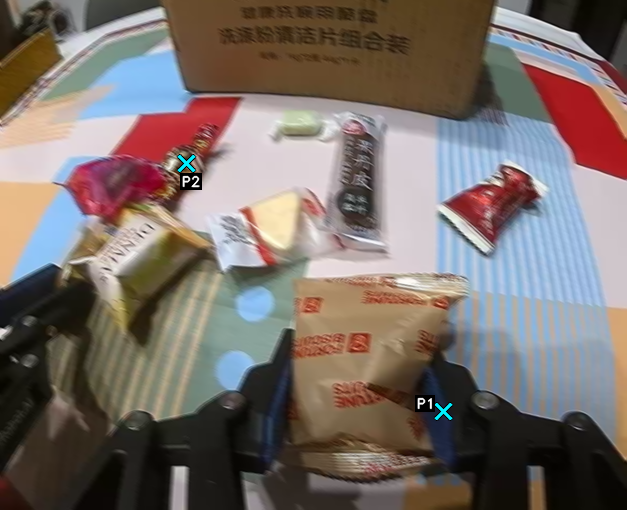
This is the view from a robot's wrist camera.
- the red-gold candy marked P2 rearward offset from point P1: 108 mm.
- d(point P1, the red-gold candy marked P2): 179 mm.
